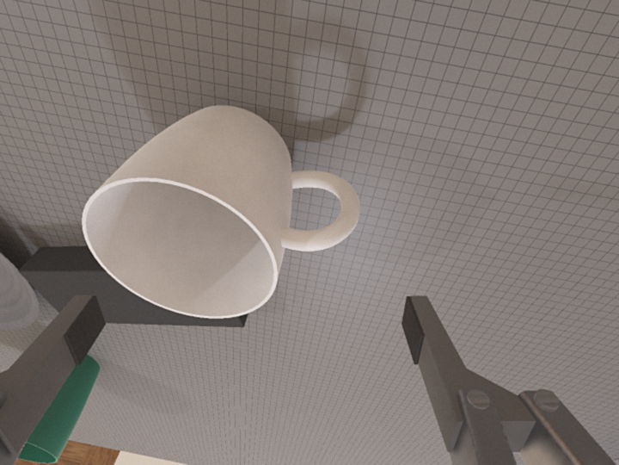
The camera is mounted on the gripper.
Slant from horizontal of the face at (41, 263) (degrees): 90°
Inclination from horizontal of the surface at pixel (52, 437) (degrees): 88°
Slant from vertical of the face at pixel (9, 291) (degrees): 69°
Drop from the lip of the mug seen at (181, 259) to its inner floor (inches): 3.3 inches
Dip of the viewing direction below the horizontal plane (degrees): 47°
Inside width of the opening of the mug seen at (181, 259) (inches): 3.6 inches
